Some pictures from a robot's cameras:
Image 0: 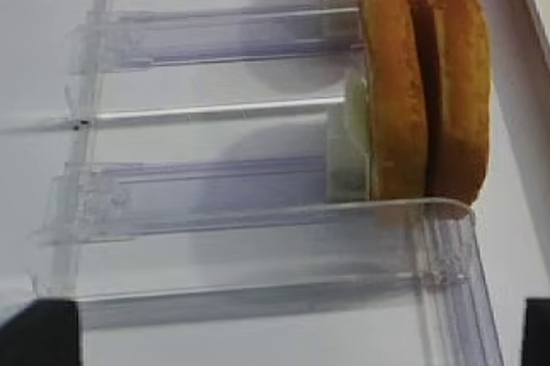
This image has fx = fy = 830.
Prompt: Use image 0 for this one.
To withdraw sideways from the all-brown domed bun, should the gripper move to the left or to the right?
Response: left

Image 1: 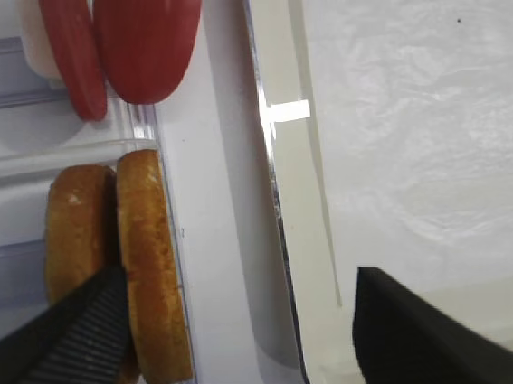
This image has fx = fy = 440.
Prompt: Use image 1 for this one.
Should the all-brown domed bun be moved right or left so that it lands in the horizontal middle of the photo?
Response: right

